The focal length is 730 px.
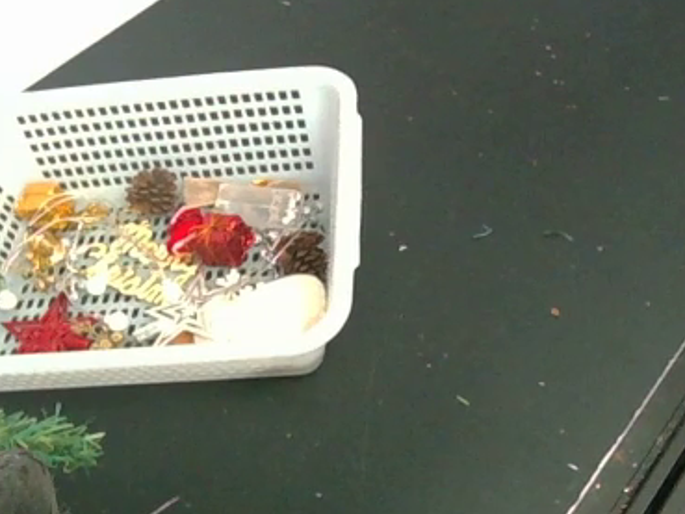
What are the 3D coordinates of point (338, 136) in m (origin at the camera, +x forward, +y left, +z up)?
(0.556, 0.002, 0.092)

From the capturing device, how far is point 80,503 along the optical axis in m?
0.52

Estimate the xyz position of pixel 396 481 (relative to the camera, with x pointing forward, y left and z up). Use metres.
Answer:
(0.492, -0.037, -0.151)

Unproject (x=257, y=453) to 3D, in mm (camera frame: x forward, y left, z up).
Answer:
(520, 59, -138)

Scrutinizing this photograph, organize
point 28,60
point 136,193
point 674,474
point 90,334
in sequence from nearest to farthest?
point 674,474, point 90,334, point 136,193, point 28,60

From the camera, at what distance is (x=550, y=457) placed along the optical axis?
484mm

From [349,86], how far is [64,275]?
289 mm

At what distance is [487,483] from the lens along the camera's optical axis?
48.1 centimetres

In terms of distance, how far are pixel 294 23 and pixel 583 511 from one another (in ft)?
1.92

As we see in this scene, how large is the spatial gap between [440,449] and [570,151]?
0.30 meters

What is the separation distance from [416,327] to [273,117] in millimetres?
215

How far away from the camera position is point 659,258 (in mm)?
559

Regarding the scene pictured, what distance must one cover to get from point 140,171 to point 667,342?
1.512 feet

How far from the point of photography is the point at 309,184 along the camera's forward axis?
0.66 metres

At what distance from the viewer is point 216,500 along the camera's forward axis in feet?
1.66

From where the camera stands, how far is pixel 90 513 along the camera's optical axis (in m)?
0.51

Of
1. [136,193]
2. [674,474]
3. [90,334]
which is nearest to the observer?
[674,474]

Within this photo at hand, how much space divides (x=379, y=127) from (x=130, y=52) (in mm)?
316

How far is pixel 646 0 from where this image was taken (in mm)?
746

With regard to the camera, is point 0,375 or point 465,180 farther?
point 465,180

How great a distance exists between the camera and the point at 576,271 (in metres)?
0.56

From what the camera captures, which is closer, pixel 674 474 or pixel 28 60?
pixel 674 474

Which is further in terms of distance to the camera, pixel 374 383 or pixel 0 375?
pixel 374 383
